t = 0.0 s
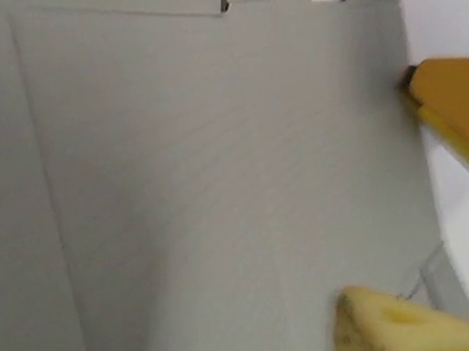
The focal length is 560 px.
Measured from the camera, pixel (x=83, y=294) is 0.13 meters away.
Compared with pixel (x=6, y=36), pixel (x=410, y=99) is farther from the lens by 0.19 meters.
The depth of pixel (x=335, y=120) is 0.24 meters.
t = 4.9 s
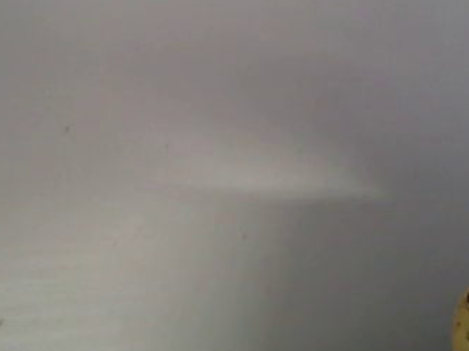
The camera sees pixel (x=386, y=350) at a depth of 0.21 meters.
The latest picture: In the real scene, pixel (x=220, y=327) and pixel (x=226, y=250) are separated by 0.02 meters, point to point.
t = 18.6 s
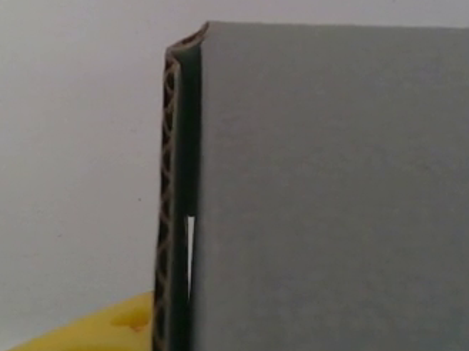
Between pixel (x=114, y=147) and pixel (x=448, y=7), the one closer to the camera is pixel (x=114, y=147).
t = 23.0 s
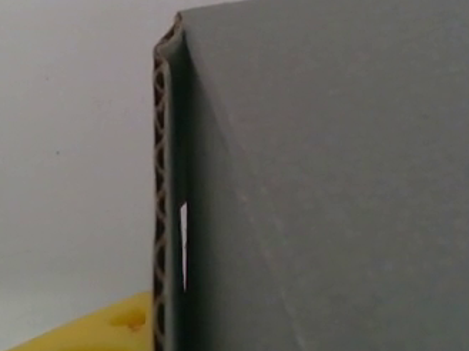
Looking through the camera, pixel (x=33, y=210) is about 0.18 meters away.
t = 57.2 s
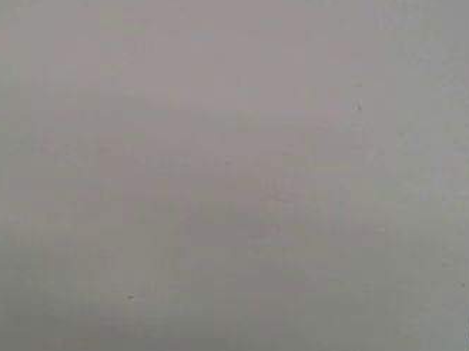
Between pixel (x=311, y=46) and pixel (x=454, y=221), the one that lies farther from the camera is pixel (x=311, y=46).
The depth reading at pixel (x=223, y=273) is 0.19 meters.
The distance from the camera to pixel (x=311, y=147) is 0.23 meters.
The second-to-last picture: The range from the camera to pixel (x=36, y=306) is 0.17 meters.
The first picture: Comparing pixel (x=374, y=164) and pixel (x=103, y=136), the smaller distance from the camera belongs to pixel (x=103, y=136).
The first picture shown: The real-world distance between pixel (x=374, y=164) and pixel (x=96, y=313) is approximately 0.17 meters.
